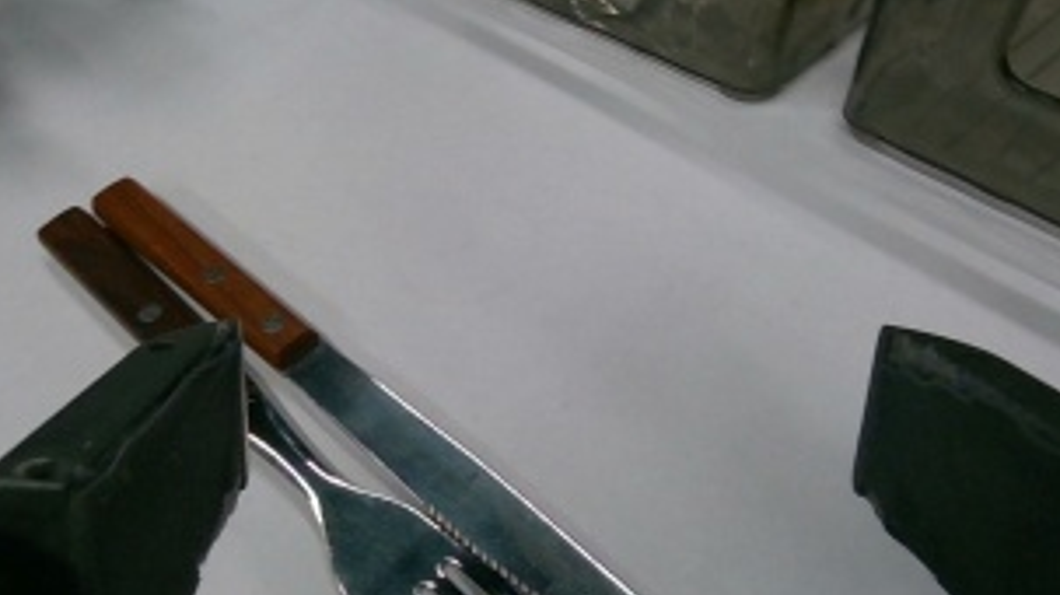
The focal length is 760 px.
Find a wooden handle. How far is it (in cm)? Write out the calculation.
Position in the image: (127, 288)
Endpoints: (97, 300), (135, 259)
Apparent size = √((135 - 97)² + (300 - 259)²) = 56 px
Physical size ≈ 1.5 cm
Depth = focal length · physical size / apparent size = 760 · 1.5 / 56 = 20.4 cm
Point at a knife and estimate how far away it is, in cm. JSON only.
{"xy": [477, 505], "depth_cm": 15.9}
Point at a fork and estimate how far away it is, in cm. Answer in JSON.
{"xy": [407, 572], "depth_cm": 15.2}
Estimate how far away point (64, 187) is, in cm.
25.6
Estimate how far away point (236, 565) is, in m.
0.16
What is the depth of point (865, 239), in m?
0.19
